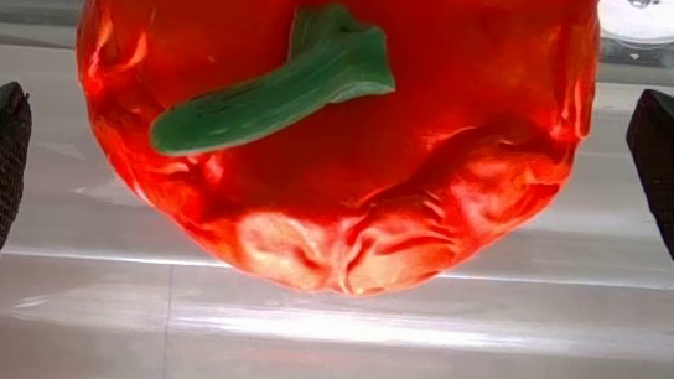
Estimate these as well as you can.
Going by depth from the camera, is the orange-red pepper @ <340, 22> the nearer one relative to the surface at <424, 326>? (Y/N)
Y
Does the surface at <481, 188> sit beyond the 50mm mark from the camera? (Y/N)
Y
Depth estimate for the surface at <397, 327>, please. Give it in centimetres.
It's about 18.2cm away.
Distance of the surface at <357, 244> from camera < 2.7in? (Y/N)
N
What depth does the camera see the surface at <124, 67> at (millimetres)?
106mm.
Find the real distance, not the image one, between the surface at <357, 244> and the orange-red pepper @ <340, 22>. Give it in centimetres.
Just about 3.1cm.
